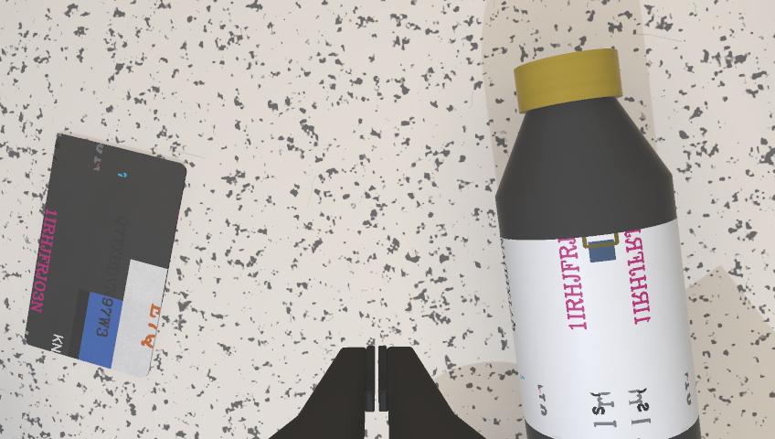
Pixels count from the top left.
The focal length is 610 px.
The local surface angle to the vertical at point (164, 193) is 90°.
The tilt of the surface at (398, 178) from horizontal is 0°.
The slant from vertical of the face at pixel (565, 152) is 58°.
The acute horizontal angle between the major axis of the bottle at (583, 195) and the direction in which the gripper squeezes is 82°.
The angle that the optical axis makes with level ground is 80°.
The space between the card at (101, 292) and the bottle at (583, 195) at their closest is 116 mm.
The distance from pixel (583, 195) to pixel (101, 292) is 184 mm.
